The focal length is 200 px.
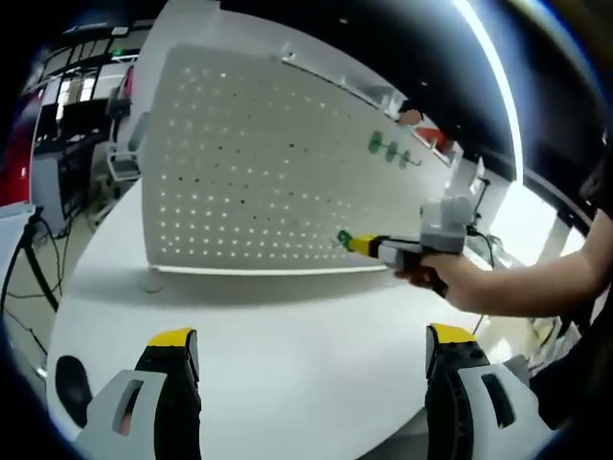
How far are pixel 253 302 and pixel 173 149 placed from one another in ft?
0.912

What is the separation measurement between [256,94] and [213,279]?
0.317 m

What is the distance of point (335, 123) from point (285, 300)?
324 millimetres

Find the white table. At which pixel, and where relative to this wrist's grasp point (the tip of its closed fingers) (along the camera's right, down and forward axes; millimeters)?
(287,327), offset (-34, 104, 191)

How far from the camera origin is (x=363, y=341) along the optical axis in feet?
1.091

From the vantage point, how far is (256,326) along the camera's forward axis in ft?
0.965

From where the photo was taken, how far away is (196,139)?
8.78 inches

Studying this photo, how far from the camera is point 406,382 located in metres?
0.261

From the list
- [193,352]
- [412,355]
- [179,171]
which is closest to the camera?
[193,352]

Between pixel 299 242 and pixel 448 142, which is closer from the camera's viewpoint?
pixel 299 242

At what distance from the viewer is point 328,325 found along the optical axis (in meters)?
0.347

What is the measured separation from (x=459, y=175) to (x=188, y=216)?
565.7cm

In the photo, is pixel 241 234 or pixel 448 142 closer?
pixel 241 234

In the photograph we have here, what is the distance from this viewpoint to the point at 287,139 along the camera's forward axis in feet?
0.916

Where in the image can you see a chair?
[120,157]

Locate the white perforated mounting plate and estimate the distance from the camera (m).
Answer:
[259,172], 0.291 m

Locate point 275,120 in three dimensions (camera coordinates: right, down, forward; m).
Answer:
(-0.049, -0.163, 0.255)

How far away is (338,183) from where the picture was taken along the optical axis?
36.2cm

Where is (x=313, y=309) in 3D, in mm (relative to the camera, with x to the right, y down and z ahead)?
(7, 141, 372)

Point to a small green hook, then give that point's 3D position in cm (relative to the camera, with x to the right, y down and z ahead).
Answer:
(342, 237), at (5.6, 0.4, 34.7)

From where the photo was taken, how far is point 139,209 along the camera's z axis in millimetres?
418
